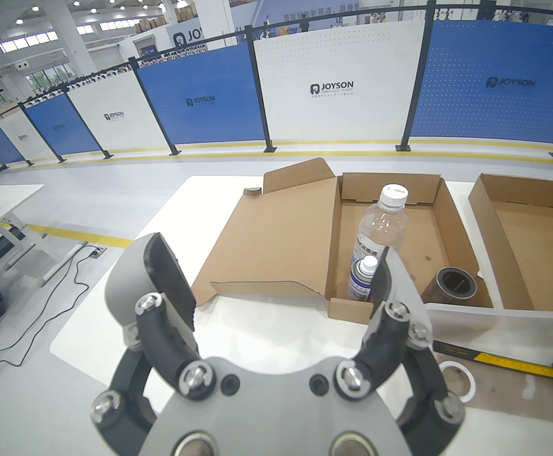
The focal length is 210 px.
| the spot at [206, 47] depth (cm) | 210.5 |
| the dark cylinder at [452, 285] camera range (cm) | 29.1 |
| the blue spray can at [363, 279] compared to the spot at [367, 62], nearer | blue spray can at [363, 279] |
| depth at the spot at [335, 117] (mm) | 2205 |
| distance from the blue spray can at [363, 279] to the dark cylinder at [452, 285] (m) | 0.138 |
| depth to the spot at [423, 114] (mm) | 1967 |
